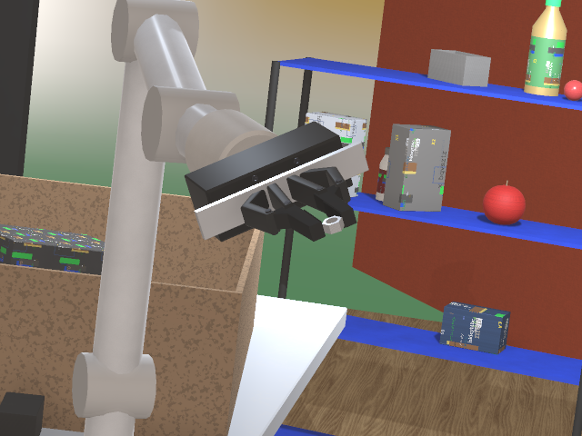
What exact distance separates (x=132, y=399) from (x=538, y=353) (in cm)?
221.6

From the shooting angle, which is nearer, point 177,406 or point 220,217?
point 220,217

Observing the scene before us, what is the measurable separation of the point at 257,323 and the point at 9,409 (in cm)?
74.8

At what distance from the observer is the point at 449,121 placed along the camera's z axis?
689.0 cm

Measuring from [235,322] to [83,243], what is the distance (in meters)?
0.37

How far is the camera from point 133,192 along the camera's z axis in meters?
1.80

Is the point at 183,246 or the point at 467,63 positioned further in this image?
the point at 467,63

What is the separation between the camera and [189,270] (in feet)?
8.78

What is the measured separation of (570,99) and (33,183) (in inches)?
56.53

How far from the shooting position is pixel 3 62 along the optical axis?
5022mm

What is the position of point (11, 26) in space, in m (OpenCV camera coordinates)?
(-0.707, -0.484, 5.005)

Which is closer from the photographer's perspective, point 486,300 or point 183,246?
point 183,246

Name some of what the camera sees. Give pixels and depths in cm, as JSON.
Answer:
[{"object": "nut", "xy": [333, 224], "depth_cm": 134.4}]

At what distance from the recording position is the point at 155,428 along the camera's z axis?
2.10m

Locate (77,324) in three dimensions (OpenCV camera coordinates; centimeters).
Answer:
(-22.5, 11.3, 208.4)

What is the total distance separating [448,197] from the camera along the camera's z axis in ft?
22.56

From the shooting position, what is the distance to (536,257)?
6.35 meters

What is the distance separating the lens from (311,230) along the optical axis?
4.415ft
